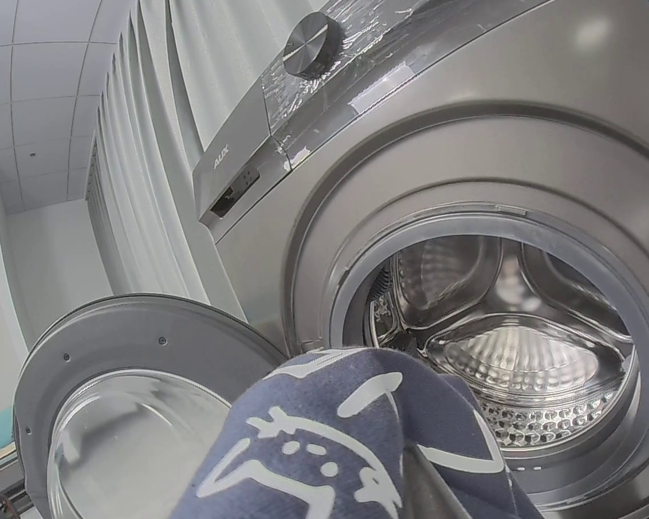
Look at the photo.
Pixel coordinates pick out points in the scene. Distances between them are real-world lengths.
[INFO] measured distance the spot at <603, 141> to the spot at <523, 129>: 0.051 m
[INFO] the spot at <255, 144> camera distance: 0.306 m
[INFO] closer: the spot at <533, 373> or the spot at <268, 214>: the spot at <268, 214>
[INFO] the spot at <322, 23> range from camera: 0.210 m
